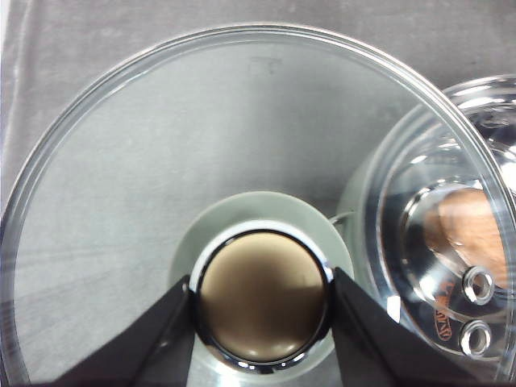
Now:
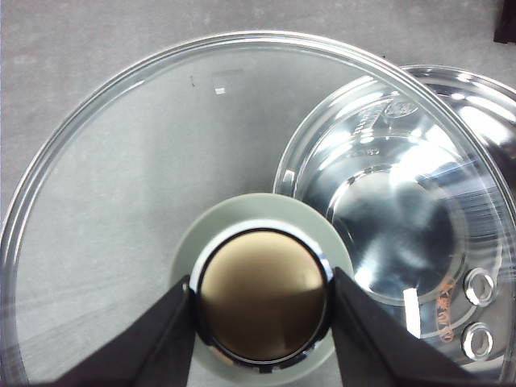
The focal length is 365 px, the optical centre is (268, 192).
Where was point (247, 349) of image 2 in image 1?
moved
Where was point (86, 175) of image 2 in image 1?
[160, 150]
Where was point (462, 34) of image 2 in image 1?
out of view
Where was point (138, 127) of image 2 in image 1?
[213, 110]
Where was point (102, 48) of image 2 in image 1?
[186, 28]
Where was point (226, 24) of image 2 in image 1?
[310, 14]
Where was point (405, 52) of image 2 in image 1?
[496, 60]
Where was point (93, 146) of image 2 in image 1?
[168, 123]
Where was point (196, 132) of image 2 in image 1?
[269, 120]
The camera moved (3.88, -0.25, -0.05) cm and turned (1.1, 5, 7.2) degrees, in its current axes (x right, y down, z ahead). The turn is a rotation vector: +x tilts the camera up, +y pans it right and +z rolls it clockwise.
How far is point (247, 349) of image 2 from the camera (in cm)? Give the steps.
Same point in image 1: it moved, so can't triangulate
Depth by eye ~ 10.9 cm
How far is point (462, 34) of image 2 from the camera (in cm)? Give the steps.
Same point in image 1: out of view, so can't triangulate
Depth by eye ~ 45.8 cm
